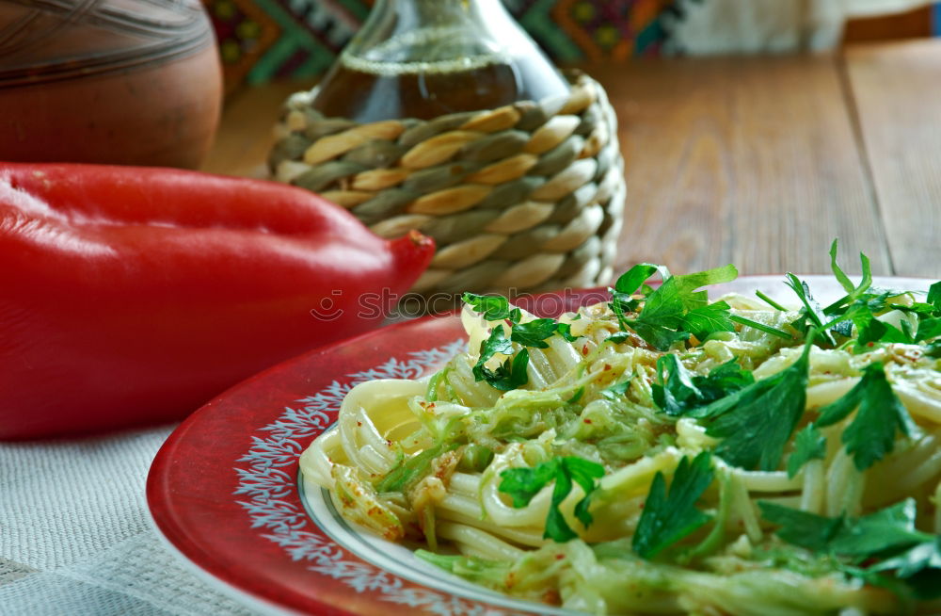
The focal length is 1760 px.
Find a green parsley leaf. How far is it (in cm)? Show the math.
Location: (847, 530)
Endpoints: (762, 515), (932, 536)
Apparent size = sqrt((932 - 762)^2 + (536 - 515)^2) = 171 px
True size ≈ 3.8 cm
Depth = focal length * true size / apparent size = 1760 * 3.8 / 171 = 39.1 cm
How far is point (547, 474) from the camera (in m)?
0.419
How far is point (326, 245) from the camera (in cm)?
56.0
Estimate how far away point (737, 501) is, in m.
0.409
